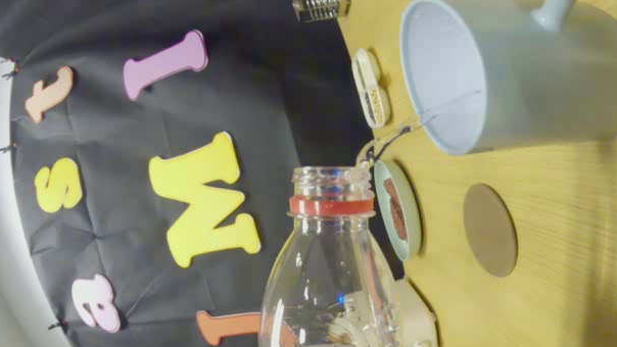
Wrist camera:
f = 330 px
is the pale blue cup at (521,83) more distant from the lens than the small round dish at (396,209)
no
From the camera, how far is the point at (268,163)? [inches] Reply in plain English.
Roughly 34.0 in from the viewpoint.
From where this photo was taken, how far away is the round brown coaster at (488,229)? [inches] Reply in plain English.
12.3 in.
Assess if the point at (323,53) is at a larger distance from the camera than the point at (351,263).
yes
